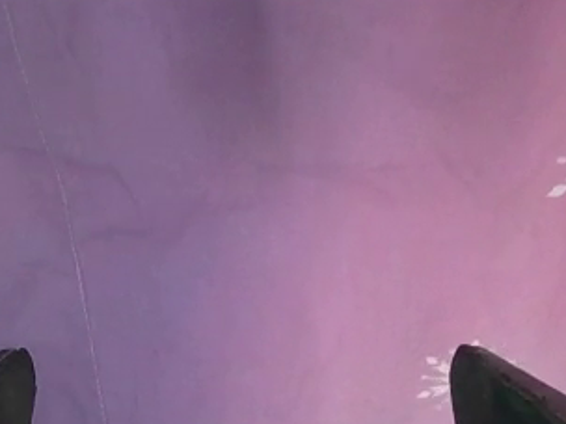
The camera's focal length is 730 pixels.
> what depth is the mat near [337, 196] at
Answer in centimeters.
22.3 centimeters
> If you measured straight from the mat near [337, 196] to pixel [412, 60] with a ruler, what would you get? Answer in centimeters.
4.5 centimeters
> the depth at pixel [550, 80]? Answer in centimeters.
20.3 centimeters
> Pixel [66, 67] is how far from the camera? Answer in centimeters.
20.2 centimeters
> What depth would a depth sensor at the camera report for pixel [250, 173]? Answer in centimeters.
21.9 centimeters
